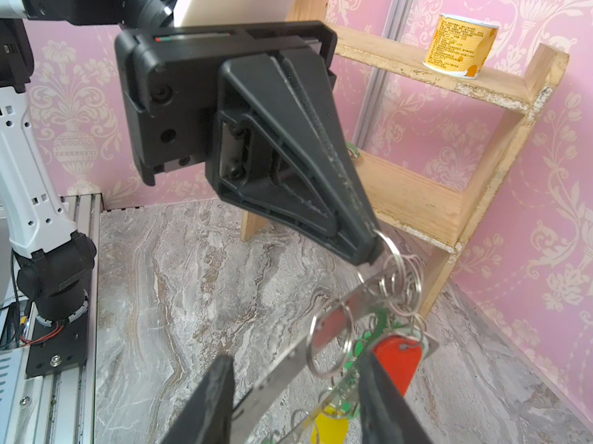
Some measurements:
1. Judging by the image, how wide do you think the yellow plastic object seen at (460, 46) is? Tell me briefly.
About 70 mm across.
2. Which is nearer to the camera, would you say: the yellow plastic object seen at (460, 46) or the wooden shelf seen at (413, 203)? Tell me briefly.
Pretty sure it's the yellow plastic object.
